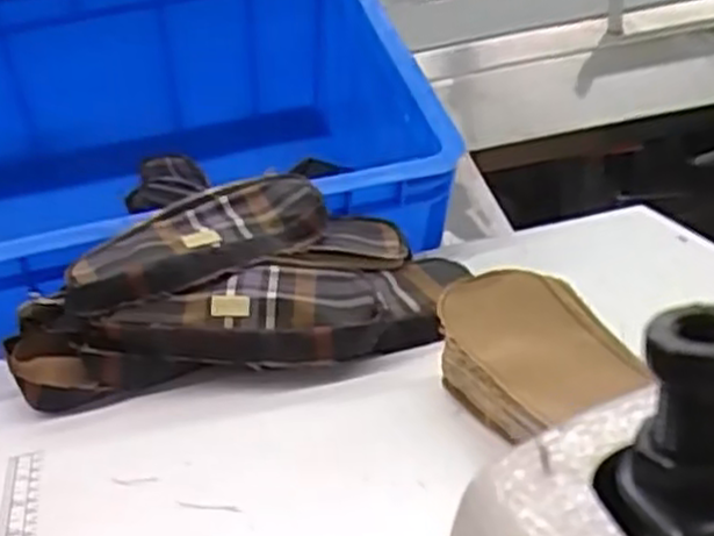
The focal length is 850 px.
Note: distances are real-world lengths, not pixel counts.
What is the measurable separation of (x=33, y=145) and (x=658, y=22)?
0.784 m

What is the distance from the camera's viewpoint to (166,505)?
1.459 ft

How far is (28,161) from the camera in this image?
89.2cm

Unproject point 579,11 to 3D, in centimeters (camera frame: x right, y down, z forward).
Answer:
(26.8, -30.9, 114.0)

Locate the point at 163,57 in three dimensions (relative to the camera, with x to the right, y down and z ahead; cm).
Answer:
(-20.2, -21.4, 89.9)

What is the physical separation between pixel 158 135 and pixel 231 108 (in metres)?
0.092

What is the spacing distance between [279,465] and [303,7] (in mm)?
529

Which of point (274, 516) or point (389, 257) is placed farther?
point (389, 257)

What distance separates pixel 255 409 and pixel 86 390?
0.363ft

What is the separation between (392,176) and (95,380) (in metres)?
0.272

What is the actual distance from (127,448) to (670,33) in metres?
0.894

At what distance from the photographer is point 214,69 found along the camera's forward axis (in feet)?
2.989

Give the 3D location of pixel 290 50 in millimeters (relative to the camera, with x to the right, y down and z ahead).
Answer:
(-68, -212, 880)

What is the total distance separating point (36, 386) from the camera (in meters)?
0.513

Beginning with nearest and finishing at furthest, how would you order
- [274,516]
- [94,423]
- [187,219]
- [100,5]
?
[274,516], [94,423], [187,219], [100,5]

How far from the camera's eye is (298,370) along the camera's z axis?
0.529 m

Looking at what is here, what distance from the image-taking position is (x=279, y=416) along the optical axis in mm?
498

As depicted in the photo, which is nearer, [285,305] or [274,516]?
[274,516]

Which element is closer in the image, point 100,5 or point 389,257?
point 389,257

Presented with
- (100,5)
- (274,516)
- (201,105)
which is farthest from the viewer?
(201,105)

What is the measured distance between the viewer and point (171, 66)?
0.909m

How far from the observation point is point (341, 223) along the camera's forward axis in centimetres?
63.2

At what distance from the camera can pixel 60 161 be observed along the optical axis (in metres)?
0.890
